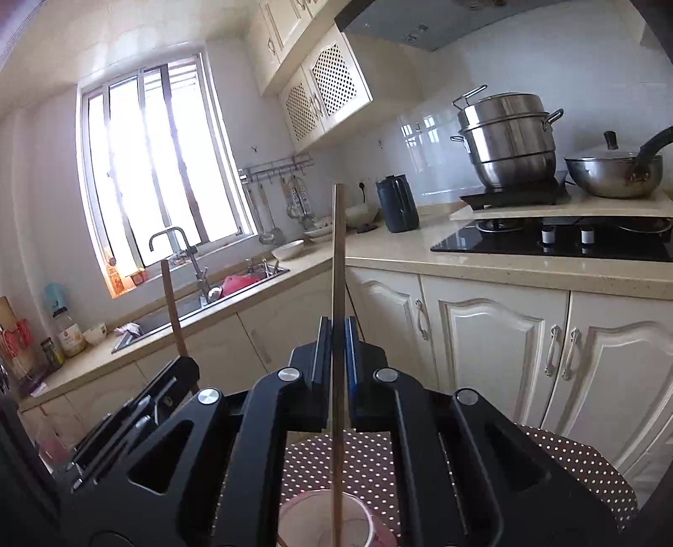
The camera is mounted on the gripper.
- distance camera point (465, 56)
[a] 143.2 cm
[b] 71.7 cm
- b
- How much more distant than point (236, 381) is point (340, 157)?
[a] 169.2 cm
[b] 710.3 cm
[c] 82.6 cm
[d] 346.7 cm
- c
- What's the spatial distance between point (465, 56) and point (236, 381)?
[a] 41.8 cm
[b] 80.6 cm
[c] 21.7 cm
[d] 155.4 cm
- d
